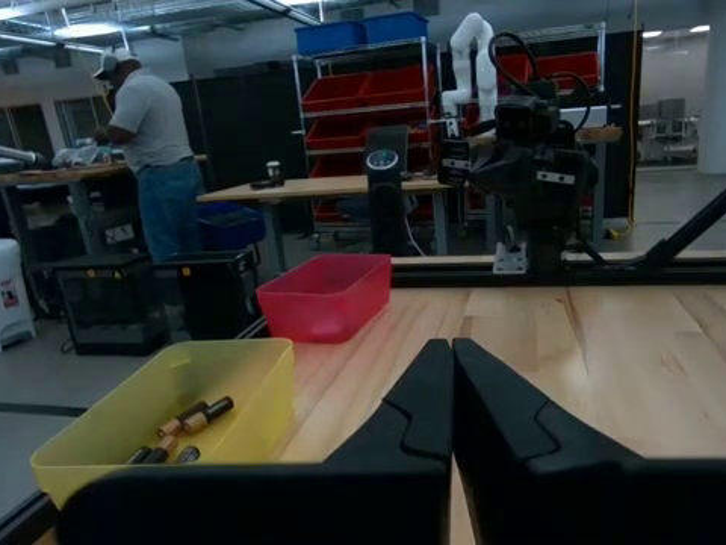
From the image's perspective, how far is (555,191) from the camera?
0.55m

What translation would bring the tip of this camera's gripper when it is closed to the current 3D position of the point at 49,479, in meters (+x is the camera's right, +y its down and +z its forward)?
(-0.215, 0.108, 0.213)

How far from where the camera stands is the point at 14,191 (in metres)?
3.35

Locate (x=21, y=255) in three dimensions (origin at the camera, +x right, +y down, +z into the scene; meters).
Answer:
(-2.170, -0.110, 3.334)

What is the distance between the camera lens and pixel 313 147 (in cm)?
418.0

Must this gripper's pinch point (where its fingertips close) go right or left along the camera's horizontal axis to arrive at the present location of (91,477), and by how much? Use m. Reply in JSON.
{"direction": "left", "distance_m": 0.187}

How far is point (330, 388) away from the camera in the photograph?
504 millimetres

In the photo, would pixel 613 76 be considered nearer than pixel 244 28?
Yes

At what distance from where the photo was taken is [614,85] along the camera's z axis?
3.48 metres

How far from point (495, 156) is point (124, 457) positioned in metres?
0.48

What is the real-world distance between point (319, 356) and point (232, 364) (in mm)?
127

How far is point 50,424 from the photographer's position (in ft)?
7.11

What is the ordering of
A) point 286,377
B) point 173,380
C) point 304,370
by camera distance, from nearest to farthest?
point 286,377, point 173,380, point 304,370

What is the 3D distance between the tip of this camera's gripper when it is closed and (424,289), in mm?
660

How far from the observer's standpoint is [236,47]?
494.4cm

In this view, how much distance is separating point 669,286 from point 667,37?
471.9cm

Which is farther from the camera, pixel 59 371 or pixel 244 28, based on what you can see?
pixel 244 28

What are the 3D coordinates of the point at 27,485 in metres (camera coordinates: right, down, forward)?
(-1.142, 0.730, 1.776)

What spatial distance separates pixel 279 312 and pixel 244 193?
109.06 inches

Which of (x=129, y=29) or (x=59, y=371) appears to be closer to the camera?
(x=59, y=371)

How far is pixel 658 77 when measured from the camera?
425.5 centimetres

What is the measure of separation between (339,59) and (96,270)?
269.5cm

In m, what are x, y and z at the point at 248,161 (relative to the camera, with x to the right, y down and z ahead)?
(-1.015, -1.000, 4.539)

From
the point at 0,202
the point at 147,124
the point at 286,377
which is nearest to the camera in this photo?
the point at 286,377

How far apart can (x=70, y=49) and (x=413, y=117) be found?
3.53 meters

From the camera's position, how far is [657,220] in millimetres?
3596

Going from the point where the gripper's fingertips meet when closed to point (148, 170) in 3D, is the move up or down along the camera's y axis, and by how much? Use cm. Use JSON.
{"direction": "up", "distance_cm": 55.4}
